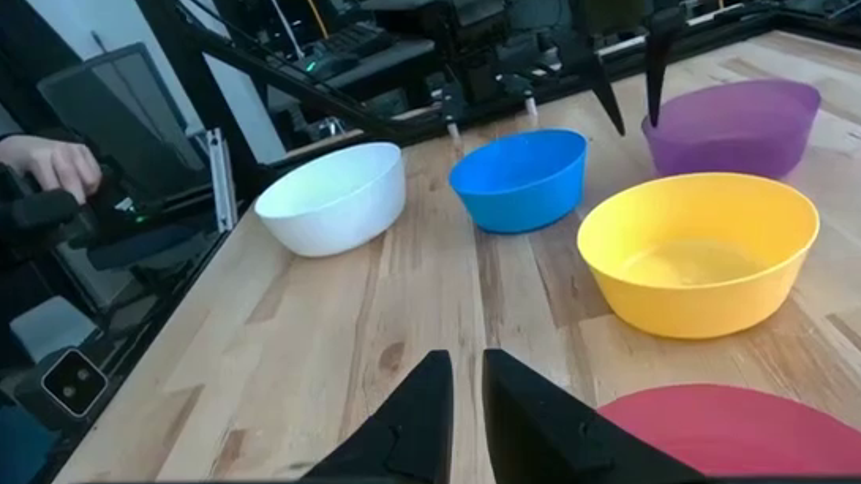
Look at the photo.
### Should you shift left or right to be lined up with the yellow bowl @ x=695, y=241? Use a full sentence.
To center on the yellow bowl @ x=695, y=241, the arm must translate right.

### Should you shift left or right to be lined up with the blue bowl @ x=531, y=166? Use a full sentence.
To center on the blue bowl @ x=531, y=166, the arm must translate right.

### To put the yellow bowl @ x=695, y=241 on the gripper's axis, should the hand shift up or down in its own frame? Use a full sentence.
For pointing at the yellow bowl @ x=695, y=241, the required vertical shift in the end effector's frame is down.

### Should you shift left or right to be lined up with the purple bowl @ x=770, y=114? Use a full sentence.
To center on the purple bowl @ x=770, y=114, the arm must translate right.

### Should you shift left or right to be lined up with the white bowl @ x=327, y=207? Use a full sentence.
To center on the white bowl @ x=327, y=207, the arm must translate left.

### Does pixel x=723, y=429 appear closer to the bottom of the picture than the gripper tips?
Yes.

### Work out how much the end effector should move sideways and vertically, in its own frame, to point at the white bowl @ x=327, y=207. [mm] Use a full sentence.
Aligning the claw with the white bowl @ x=327, y=207 in the end effector's frame takes 103mm to the left and 47mm down.

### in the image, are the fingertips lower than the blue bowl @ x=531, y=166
Yes.

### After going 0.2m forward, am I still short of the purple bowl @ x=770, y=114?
yes

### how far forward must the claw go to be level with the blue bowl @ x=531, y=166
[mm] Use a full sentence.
Looking down the gripper's axis, the fingertips are behind the blue bowl @ x=531, y=166 by 391mm.

